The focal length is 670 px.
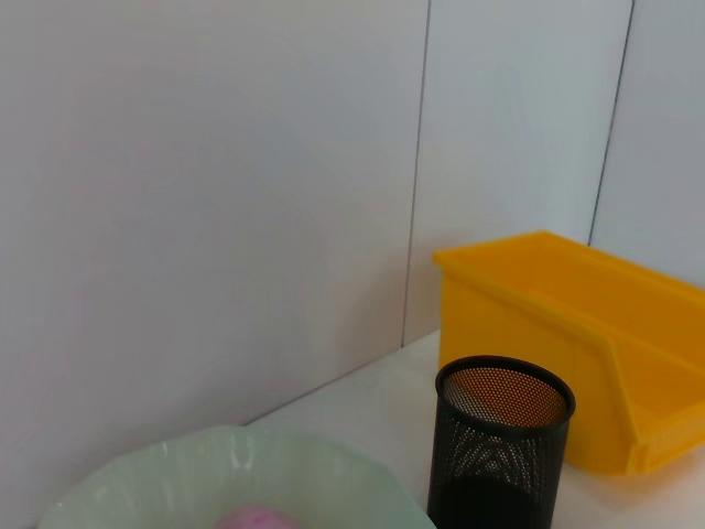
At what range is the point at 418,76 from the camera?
1.827 feet

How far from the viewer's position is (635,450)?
444 millimetres

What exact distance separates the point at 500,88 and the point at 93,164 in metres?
0.419

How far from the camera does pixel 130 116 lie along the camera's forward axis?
1.253 ft

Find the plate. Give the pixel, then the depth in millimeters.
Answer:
[221, 464], 428 millimeters

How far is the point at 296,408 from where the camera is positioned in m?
0.562

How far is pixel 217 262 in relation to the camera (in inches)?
18.16

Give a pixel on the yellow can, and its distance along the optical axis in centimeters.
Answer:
(584, 332), 45.7 centimeters

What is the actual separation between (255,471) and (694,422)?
1.004 feet

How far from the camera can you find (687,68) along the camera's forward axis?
0.791 metres

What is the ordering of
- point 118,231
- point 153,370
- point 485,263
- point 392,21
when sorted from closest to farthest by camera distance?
point 118,231 → point 153,370 → point 392,21 → point 485,263

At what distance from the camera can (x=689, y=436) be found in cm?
47.9

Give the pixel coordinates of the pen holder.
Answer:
(501, 442)

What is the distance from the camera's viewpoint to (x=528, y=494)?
394 mm

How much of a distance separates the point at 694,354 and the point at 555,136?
1.062 ft

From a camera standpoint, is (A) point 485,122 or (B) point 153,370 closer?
(B) point 153,370

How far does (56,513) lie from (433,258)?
1.125 ft

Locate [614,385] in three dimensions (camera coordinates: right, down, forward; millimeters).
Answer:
(176, 77, 444)

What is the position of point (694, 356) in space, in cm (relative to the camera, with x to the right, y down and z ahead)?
(27.2, 6.9, 52.9)
